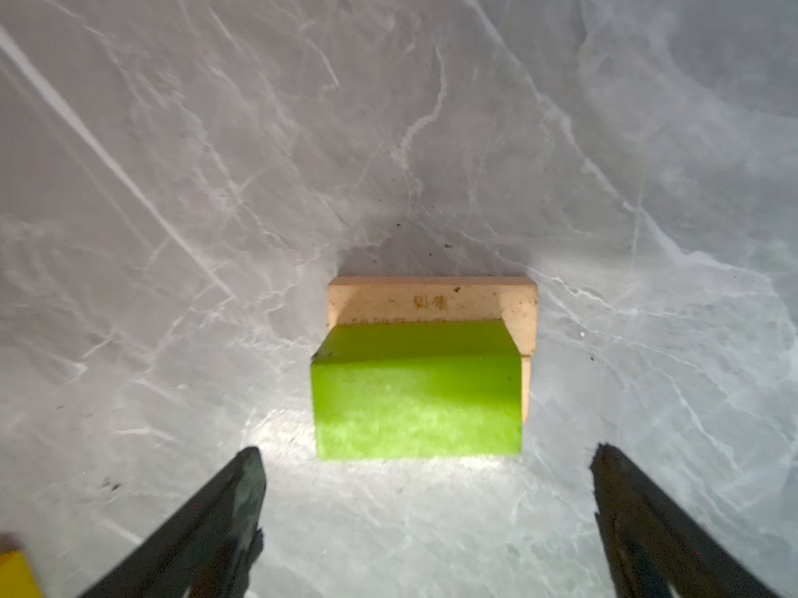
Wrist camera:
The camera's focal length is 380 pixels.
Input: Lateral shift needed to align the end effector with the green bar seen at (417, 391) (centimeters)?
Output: Looks like 0.2cm to the left.
